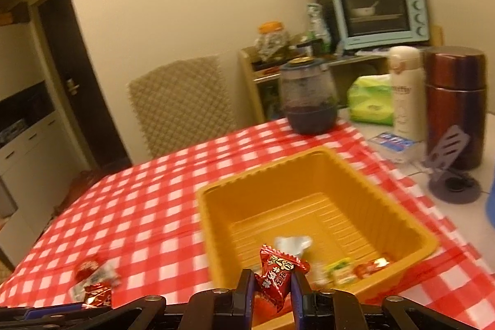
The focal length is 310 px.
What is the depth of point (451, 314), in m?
0.26
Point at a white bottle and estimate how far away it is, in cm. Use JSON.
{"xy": [406, 93], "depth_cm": 49.7}
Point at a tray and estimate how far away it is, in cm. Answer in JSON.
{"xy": [314, 163], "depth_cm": 46.5}
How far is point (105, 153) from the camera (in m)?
3.02
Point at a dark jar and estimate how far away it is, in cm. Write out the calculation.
Position in the image: (308, 97)
Edge pixels: (280, 99), (336, 93)
Apparent size = sqrt((336 - 280)^2 + (99 - 93)^2) = 56 px
Actual size ≈ 12.2 cm
Depth = focal length * actual size / apparent size = 310 * 12.2 / 56 = 67.5 cm
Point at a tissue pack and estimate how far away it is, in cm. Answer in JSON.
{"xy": [372, 101], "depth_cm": 63.8}
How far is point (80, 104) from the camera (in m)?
2.69
